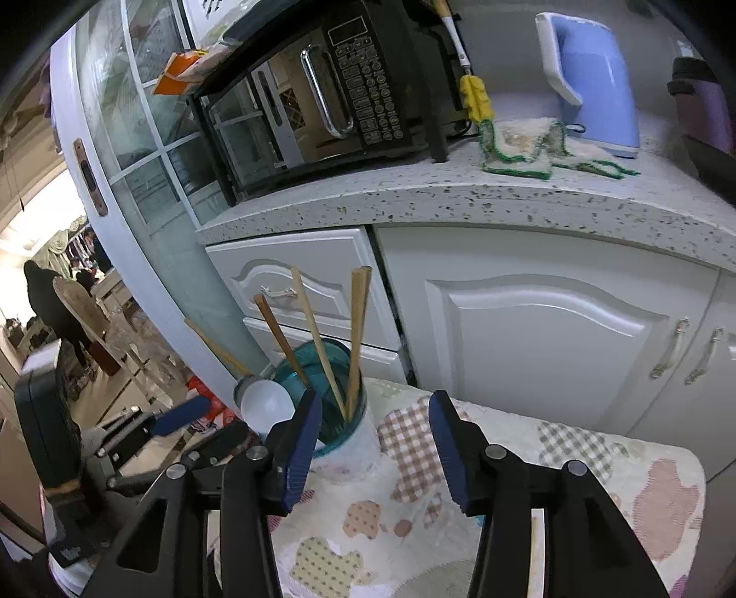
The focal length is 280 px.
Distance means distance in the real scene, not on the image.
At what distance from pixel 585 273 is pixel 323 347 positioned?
11.46 inches

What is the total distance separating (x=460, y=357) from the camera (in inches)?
16.89

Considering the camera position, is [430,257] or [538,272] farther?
[430,257]

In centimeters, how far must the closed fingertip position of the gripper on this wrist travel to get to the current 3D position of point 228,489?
7.9

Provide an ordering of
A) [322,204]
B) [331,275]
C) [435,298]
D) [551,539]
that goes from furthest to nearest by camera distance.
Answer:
1. [331,275]
2. [435,298]
3. [322,204]
4. [551,539]

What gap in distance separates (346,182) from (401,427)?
338 millimetres

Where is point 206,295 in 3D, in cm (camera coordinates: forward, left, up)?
(66.2, 43.8, 8.4)

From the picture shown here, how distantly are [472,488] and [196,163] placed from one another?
81.7 cm

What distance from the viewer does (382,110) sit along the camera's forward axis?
294 millimetres

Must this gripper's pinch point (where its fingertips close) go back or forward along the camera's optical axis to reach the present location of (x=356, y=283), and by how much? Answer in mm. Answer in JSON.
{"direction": "forward", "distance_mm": 73}

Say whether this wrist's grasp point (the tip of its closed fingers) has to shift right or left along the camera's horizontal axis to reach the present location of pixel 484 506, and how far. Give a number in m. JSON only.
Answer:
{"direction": "right", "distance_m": 0.032}

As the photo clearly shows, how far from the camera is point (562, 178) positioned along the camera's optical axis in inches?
7.63

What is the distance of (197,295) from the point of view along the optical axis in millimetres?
638

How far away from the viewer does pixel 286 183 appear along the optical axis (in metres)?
0.508

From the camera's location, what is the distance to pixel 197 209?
0.583 meters

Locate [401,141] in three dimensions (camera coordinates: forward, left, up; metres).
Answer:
(0.320, -0.040, 0.247)

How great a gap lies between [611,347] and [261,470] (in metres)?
0.386

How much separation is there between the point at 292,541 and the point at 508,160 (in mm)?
484

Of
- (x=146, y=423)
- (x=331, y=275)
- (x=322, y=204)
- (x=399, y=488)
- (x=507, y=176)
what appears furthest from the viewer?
(x=331, y=275)

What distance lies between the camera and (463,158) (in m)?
0.322

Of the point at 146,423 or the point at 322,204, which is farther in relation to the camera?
the point at 322,204

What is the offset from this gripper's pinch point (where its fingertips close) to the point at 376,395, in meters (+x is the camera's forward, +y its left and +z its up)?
(0.270, -0.006, -0.063)

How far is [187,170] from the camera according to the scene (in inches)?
20.64

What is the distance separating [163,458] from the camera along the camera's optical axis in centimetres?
104.5

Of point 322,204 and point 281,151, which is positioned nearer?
point 322,204

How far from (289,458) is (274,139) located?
89.9cm

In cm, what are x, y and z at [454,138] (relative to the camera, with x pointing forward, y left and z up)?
(47.3, -17.1, 38.9)
